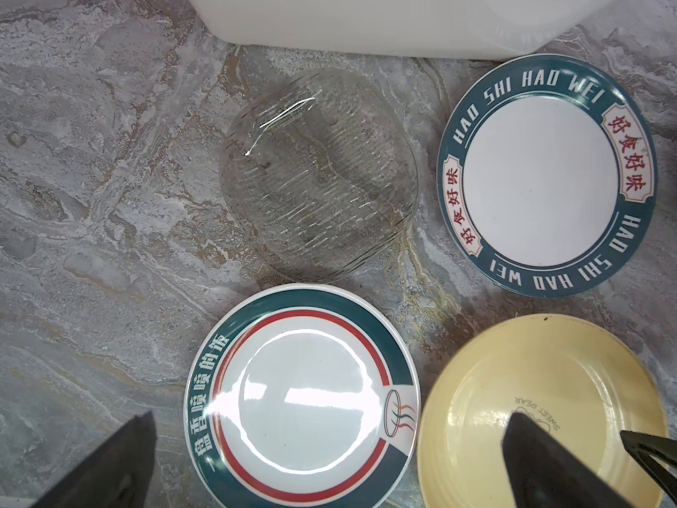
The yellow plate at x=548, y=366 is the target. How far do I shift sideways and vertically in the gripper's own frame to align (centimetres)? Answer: Right: 18.8 centimetres / down: 14.6 centimetres.
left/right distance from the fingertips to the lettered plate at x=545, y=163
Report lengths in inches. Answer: Right: 7.2 inches.
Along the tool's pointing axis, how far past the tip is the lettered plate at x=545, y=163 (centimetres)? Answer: 22.7 centimetres.
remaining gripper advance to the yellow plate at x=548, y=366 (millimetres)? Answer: 159 millimetres.
